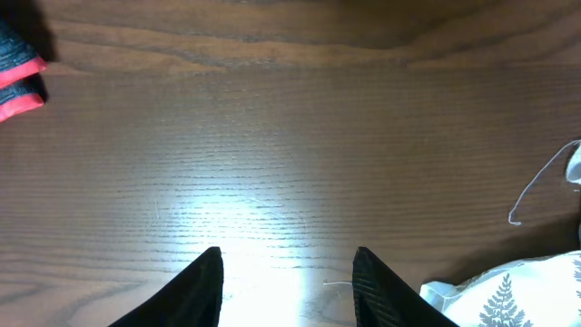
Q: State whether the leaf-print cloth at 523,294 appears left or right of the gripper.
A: right
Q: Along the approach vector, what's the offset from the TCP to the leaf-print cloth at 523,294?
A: roughly 10.4 cm
